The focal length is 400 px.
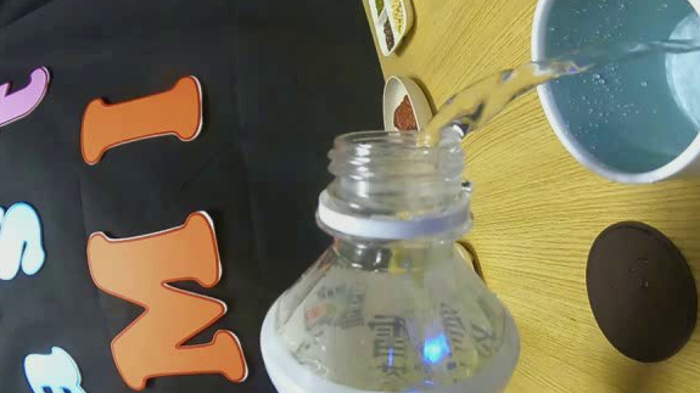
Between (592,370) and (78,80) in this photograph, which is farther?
(78,80)

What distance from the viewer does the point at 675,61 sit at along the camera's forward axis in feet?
0.52

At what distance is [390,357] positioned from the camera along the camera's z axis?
0.238 feet

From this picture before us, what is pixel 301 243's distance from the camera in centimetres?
74.6

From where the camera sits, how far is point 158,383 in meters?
0.68

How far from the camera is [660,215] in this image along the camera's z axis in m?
0.21

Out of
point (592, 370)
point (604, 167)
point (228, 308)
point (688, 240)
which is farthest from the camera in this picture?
point (228, 308)

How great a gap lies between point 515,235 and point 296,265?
45.0 cm

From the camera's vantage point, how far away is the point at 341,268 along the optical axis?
8.6 cm

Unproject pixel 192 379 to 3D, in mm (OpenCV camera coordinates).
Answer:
(-331, 411, 688)

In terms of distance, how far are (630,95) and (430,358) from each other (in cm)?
18.7

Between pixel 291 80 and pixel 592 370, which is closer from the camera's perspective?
pixel 592 370

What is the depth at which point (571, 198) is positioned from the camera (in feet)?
1.01

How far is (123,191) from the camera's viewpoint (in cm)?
75.2

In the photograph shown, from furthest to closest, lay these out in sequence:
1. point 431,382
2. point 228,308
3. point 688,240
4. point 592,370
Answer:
point 228,308
point 592,370
point 688,240
point 431,382

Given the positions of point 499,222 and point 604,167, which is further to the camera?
point 499,222

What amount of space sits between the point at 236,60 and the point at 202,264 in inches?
19.75

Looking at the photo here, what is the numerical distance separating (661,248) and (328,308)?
25.2 centimetres

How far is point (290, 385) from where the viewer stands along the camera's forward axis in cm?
7.7

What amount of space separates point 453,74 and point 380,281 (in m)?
0.46

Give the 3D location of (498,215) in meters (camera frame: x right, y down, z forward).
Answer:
(0.166, 0.022, 0.427)

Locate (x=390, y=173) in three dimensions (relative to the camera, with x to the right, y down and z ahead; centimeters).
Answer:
(0.8, -0.5, 7.9)

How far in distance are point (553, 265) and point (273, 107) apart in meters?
0.64
